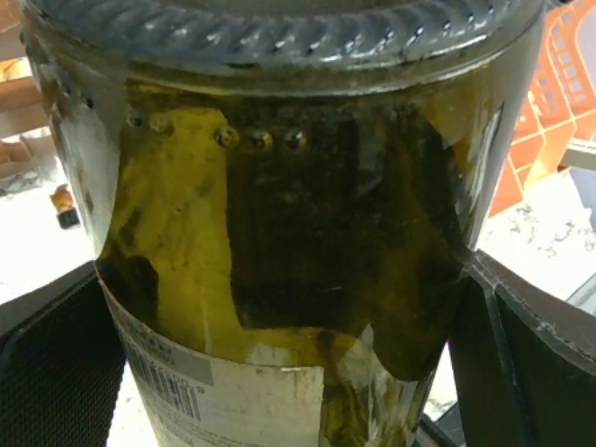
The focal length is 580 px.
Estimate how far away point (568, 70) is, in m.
0.768
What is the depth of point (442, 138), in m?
0.071
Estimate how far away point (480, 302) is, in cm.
11.1
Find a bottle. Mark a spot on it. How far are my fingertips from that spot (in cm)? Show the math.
Where the fingertips would meet: pixel (290, 253), depth ≈ 14.9 cm
Bottle: pixel (315, 160), depth ≈ 6.6 cm
Ahead = object depth - fingertip depth = 6.6 - 14.9 = -8.3 cm
Right of the fingertips ≈ 0.7 cm
Down from the fingertips ≈ -2.1 cm
Distance = √(ahead² + right² + down²) = √((-8.3)² + 0.7² + (-2.1)²) = 8.6 cm
